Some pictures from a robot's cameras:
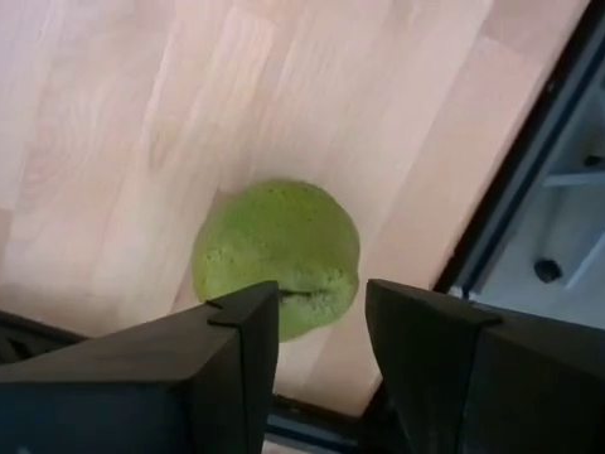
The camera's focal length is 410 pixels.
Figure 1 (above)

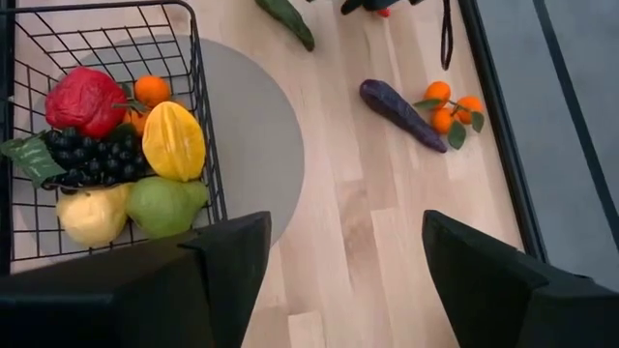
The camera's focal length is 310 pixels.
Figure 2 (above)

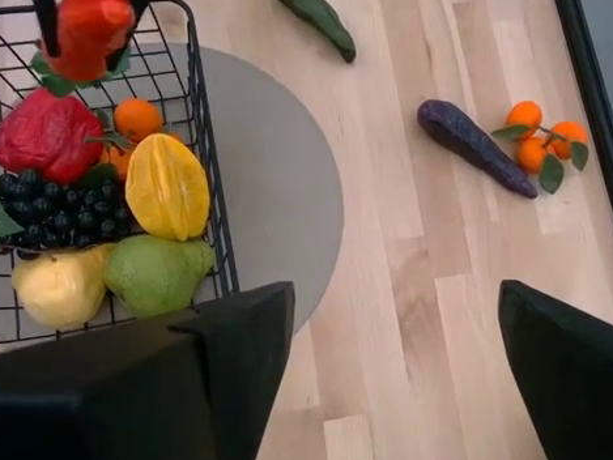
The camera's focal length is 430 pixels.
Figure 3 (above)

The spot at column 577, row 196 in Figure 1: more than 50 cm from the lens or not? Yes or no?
Yes
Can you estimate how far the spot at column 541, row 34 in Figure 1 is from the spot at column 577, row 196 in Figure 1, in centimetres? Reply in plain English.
It's about 112.0 cm.
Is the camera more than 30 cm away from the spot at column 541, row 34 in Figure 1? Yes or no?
No
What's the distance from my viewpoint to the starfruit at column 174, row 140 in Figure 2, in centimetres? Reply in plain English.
37.3 cm from the camera.
